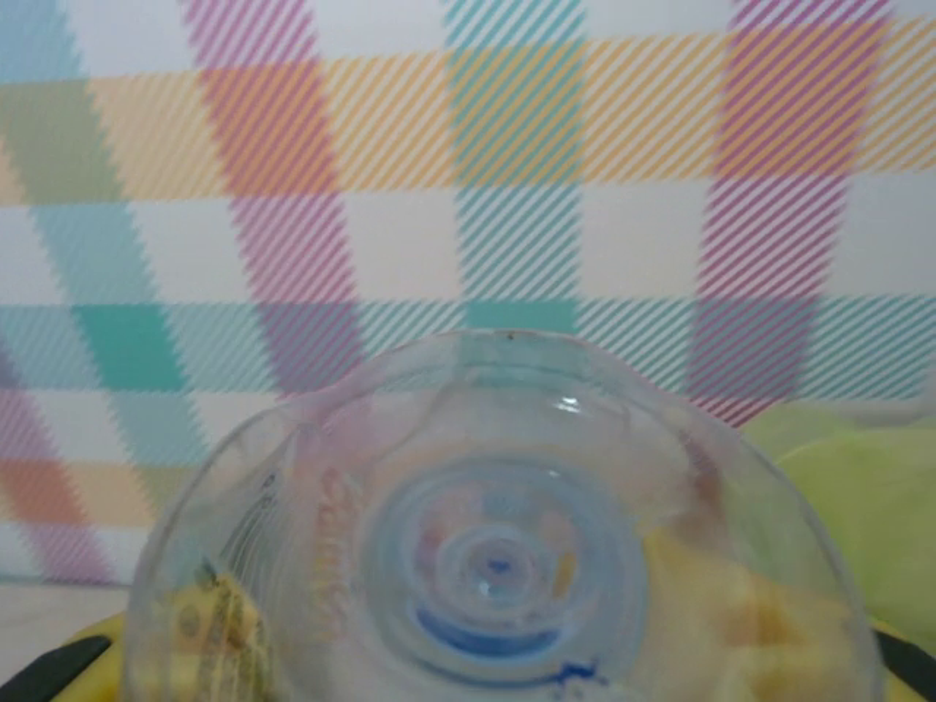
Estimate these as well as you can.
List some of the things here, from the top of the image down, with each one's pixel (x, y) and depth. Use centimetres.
plaid patterned box: [212, 211], 44.1 cm
light green object: [873, 490], 34.5 cm

